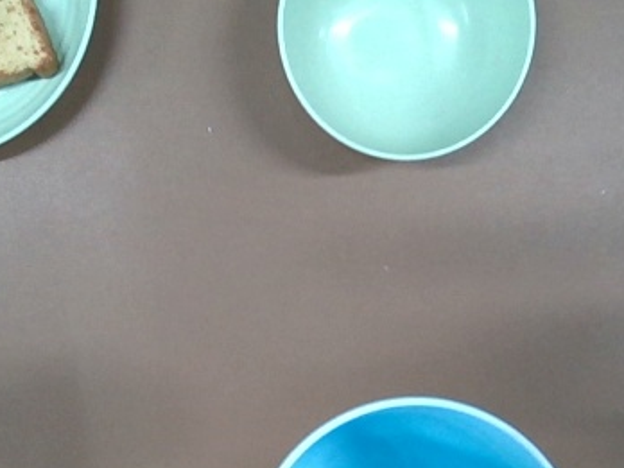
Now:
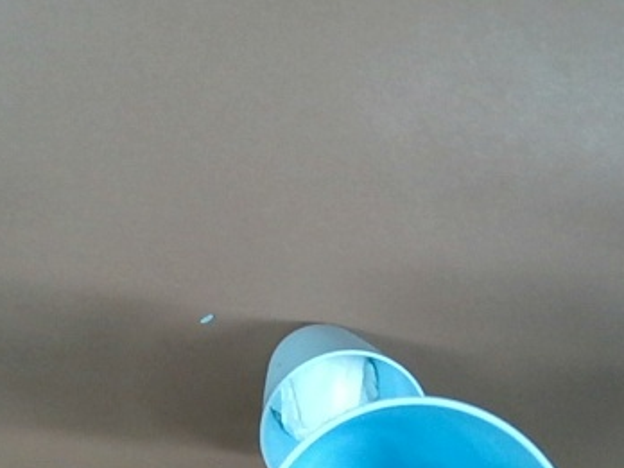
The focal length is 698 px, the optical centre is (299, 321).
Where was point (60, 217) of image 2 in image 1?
[557, 429]
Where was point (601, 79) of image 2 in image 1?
out of view
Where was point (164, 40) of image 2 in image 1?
[615, 285]
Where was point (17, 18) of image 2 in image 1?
[512, 299]
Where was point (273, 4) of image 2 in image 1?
out of view
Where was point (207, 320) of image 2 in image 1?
out of view
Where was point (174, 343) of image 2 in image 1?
out of view
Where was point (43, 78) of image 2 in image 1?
[535, 334]
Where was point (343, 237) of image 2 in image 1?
out of view
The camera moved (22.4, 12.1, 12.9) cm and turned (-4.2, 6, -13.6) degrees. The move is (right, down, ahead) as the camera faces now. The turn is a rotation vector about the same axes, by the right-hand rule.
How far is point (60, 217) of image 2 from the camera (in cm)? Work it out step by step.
Match in image 1: (557, 429)
Lens distortion: small
Corrected for the turn = (557, 429) rotated by (4.2, -6, 13.6) degrees = (450, 422)
Parallax in x = 450 - 60 = 390 px
Pixels from centre = 450 - 299 = 151 px
Depth = (focal length × move right - pixels from centre × move ahead) / parallax = (698 × 22.4 - 151 × 12.9) / 390 = (15635.2 - 1947.9) / 390 = 13687.3 / 390 = 35.1 cm
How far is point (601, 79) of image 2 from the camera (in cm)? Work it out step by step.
Match in image 1: out of view, so can't triangulate
Depth ≈ 36.1 cm
